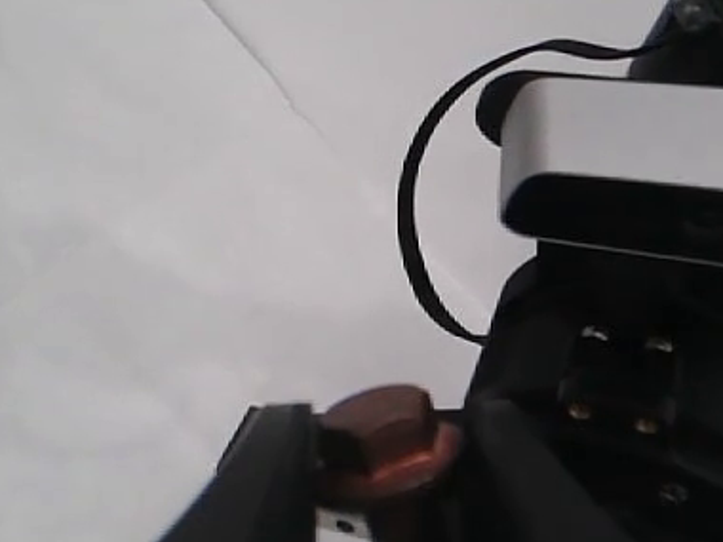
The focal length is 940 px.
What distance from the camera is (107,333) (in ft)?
1.704

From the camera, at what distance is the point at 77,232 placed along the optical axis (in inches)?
21.47

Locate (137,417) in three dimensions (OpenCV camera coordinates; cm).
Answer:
(-11.8, 7.7, 50.2)

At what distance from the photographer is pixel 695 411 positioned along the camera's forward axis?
165 mm

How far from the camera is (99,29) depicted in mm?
671

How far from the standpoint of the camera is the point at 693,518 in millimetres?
161

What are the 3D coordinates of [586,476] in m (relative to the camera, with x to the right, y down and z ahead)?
(0.039, 0.036, 0.166)

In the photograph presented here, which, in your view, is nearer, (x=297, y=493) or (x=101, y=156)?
(x=297, y=493)

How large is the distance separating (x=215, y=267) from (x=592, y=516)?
539 millimetres

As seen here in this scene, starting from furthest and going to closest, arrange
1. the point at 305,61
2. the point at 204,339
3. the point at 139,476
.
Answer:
the point at 305,61
the point at 204,339
the point at 139,476

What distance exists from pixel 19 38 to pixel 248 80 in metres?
0.211

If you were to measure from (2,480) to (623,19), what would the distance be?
1.672 feet

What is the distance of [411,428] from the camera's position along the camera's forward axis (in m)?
0.107

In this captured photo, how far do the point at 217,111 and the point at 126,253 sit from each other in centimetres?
19.1

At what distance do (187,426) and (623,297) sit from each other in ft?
1.217

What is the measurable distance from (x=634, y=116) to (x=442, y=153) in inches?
23.78

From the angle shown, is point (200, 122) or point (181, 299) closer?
point (181, 299)

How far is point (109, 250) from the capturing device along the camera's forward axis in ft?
1.824

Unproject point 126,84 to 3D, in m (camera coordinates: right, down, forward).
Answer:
(-0.164, -0.131, 0.656)

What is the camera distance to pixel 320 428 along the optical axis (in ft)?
0.359

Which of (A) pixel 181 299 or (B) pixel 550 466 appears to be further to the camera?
(A) pixel 181 299

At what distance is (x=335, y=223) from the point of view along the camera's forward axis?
74.4 cm

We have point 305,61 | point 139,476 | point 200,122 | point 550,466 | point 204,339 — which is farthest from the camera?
point 305,61
